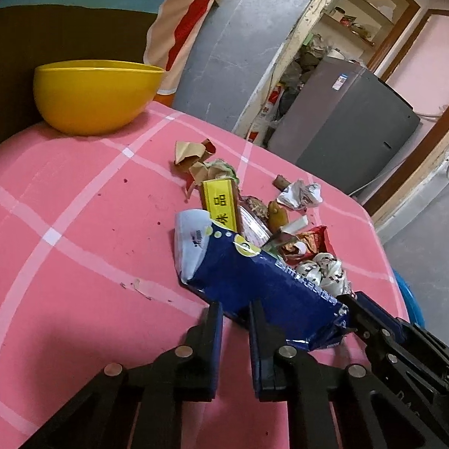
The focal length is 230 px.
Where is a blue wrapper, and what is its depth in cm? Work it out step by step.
Position in the image: (228, 271)
Edges: (232, 318), (272, 256)
Apparent size = sqrt((272 - 232)**2 + (318 - 256)**2) = 74 px
Actual size ~ 4.2 cm
Depth = focal length * actual size / apparent size = 230 * 4.2 / 74 = 13.1 cm
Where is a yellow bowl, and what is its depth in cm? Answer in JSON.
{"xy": [82, 97], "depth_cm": 11.7}
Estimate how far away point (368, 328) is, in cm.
11.9
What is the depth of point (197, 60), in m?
0.457
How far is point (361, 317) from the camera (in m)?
0.129
